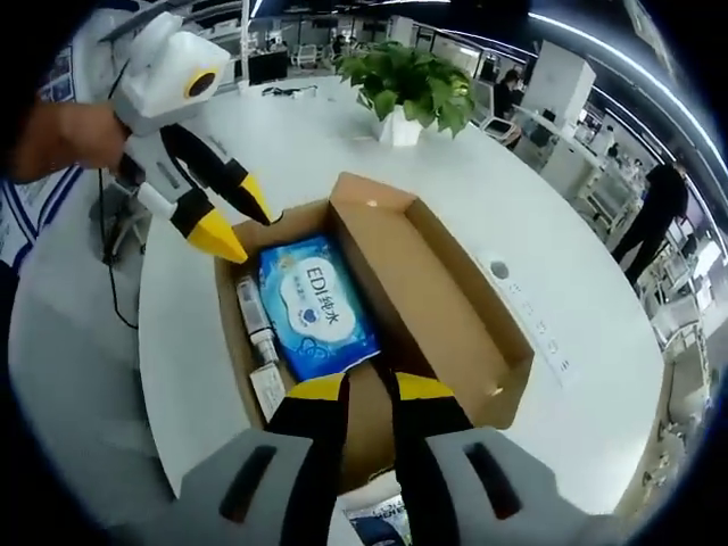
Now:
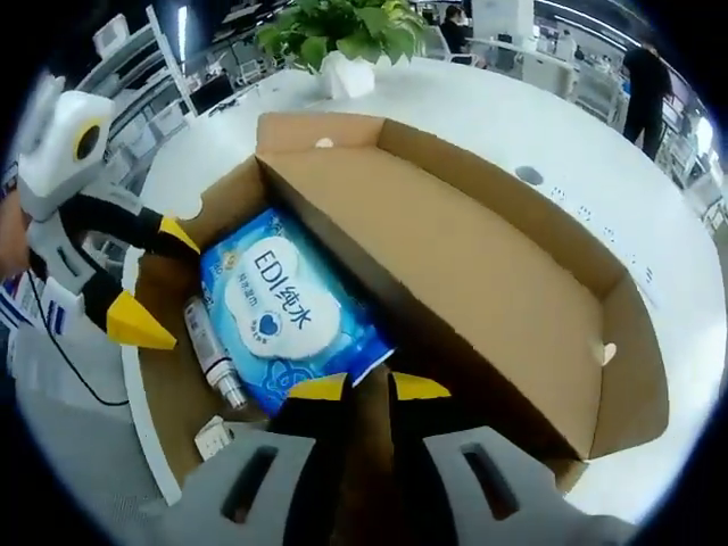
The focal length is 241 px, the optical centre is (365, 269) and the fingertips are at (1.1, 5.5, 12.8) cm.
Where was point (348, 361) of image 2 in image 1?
[353, 350]
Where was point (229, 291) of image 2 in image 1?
[284, 285]
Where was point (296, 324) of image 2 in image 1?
[328, 321]
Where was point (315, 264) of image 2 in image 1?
[347, 287]
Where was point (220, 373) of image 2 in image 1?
[262, 337]
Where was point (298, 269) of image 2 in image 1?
[335, 286]
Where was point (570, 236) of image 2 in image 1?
[502, 321]
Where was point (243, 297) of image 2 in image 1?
[296, 292]
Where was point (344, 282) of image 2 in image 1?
[361, 303]
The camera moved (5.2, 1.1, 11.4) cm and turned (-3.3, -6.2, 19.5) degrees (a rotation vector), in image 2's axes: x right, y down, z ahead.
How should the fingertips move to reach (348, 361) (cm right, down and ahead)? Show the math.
Match in image 1: (353, 350)
Lens distortion: small
Without the rotation = (353, 350) rotated by (3.3, 6.2, -19.5) degrees = (404, 331)
Shift in x = 404 − 348 = 56 px
Pixels from centre = 404 − 365 = 39 px
Depth = (focal length × move right − pixels from centre × move ahead) ÷ shift = (241 × 5.2 − 39 × 11.4) ÷ 56 = (1253.2 − 444.6) ÷ 56 = 808.6 ÷ 56 = 14.4 cm
Right of the camera ≈ -1.1 cm
Down from the camera ≈ 5.8 cm
Offset = (right, down, depth) − fingertips = (-1.1, 5.8, 14.4) − (1.1, 5.5, 12.8) = (-2.2, 0.3, 1.6) cm
Between the fingers? no
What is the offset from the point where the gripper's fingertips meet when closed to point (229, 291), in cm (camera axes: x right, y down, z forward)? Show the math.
Match in image 1: (284, 285)
Lens distortion: too large to triangulate
Depth ≈ 17.4 cm
Right of the camera ≈ -11.1 cm
Down from the camera ≈ 1.8 cm
Offset = (right, down, depth) − fingertips = (-11.1, 1.8, 17.4) − (1.1, 5.5, 12.8) = (-12.2, -3.7, 4.6) cm
Between the fingers? no
